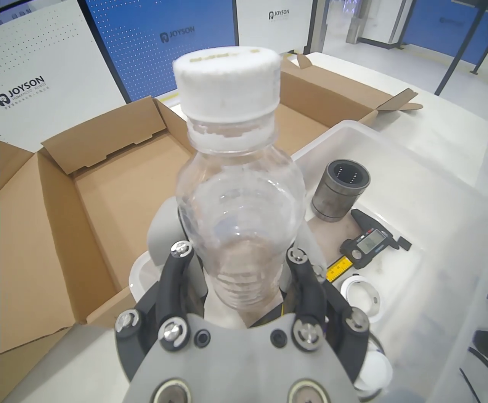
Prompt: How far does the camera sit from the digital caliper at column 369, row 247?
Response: 217 mm

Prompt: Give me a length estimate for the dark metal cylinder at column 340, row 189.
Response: 85 mm

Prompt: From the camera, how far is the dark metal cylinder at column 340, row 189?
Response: 205 mm

